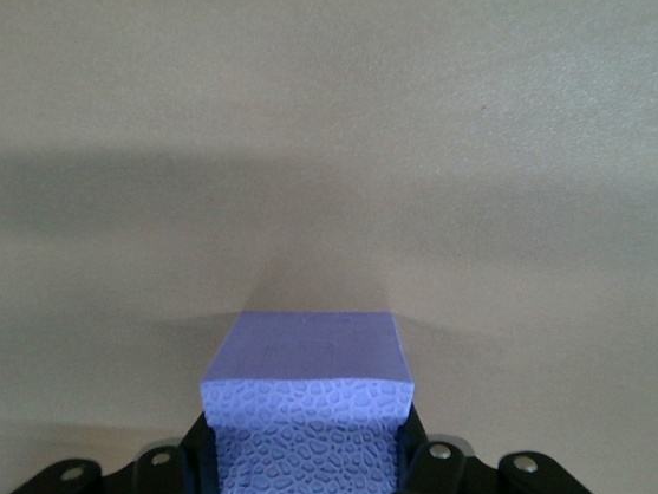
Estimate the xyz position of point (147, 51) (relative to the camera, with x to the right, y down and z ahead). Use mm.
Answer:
(-65, -70, 164)

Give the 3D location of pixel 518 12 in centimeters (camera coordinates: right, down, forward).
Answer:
(6.6, -8.1, 15.5)

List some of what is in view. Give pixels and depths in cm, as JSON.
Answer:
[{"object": "matte purple foam cube", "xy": [307, 424], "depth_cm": 12.5}]

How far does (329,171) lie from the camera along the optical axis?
0.170 metres

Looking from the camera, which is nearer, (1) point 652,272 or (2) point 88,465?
(2) point 88,465

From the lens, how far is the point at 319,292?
18.0 cm

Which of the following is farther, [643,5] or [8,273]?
[8,273]

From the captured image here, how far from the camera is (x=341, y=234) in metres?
0.175

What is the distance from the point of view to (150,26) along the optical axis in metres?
0.162

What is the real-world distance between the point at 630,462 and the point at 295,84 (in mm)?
207

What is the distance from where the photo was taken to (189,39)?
0.162 meters

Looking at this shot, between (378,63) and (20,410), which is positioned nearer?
(378,63)

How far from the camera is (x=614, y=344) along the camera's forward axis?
0.179 meters

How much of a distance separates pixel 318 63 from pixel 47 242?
126 millimetres

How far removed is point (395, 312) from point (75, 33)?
0.512 feet

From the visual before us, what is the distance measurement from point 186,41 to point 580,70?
14.0cm

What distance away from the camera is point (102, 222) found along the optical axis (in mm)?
179

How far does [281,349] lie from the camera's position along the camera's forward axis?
0.462 feet
